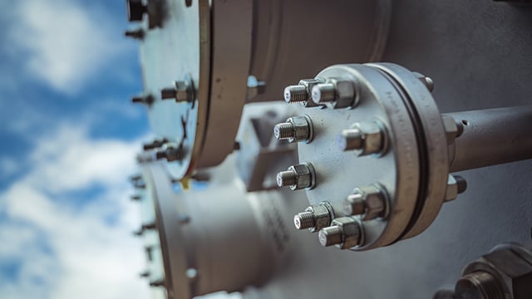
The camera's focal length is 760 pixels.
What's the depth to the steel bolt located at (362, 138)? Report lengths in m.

0.83 m

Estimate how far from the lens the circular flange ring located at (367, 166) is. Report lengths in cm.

86 cm

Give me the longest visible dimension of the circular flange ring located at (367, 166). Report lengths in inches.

8 in

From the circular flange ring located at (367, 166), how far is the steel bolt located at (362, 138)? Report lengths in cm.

5 cm

